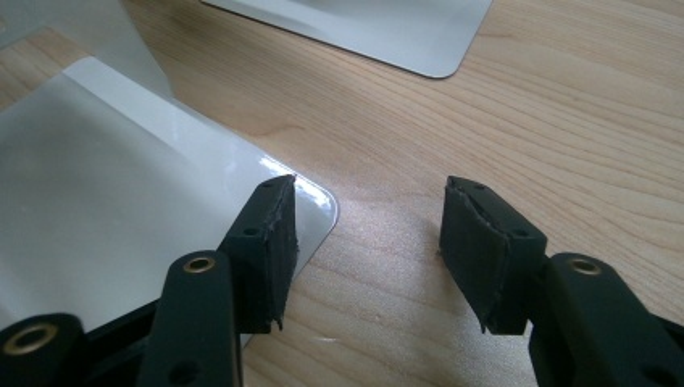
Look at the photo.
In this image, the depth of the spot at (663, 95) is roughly one hundred forty millimetres.
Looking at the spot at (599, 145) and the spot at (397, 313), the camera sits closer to the spot at (397, 313).
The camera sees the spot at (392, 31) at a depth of one hundred fifty-nine millimetres.
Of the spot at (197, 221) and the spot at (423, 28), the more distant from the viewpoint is the spot at (423, 28).
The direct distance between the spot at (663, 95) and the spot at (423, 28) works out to one hundred one millimetres.
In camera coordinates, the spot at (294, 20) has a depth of one hundred sixty-four millimetres.
